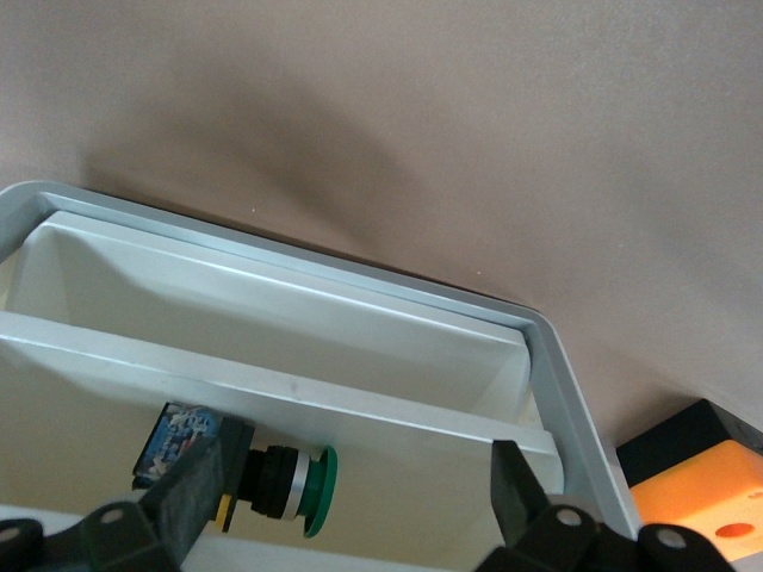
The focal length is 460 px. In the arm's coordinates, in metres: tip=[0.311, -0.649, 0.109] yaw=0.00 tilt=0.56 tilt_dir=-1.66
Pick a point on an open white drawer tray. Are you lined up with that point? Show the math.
Open white drawer tray: pixel (407, 465)
Spot straight below the gripper: (364, 391)
Offset right in the image ~ 0.018 m
Offset up in the image ~ -0.046 m
Image right, in the arm's axes = (cos(yaw), sin(yaw)) = (cos(0.00), sin(0.00)) = (1.000, 0.000)
Image up, in the arm's axes = (-sin(yaw), cos(yaw)) = (0.000, 1.000)
Move = offset right * image right + offset up * image up = 0.018 * (1.000, 0.000) + (-0.046) * (0.000, 1.000) = (0.018, -0.046) m
New position = tip + move = (0.311, -0.649) + (0.018, -0.046) = (0.329, -0.695) m
Length of the move = sqrt(0.018**2 + (-0.046)**2) = 0.049 m
Lined up (within 0.02 m)? 0.049 >= 0.02, so no
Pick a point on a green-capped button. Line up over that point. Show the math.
Green-capped button: pixel (291, 484)
Spot straight below the gripper: (364, 391)
Offset right in the image ~ -0.030 m
Offset up in the image ~ -0.030 m
Image right, in the arm's axes = (cos(yaw), sin(yaw)) = (cos(0.00), sin(0.00)) = (1.000, 0.000)
Image up, in the arm's axes = (-sin(yaw), cos(yaw)) = (0.000, 1.000)
Move = offset right * image right + offset up * image up = -0.030 * (1.000, 0.000) + (-0.030) * (0.000, 1.000) = (-0.030, -0.030) m
New position = tip + move = (0.311, -0.649) + (-0.030, -0.030) = (0.281, -0.679) m
Length of the move = sqrt((-0.030)**2 + (-0.030)**2) = 0.042 m
Lined up to begin with (within 0.02 m)? 0.042 >= 0.02, so no
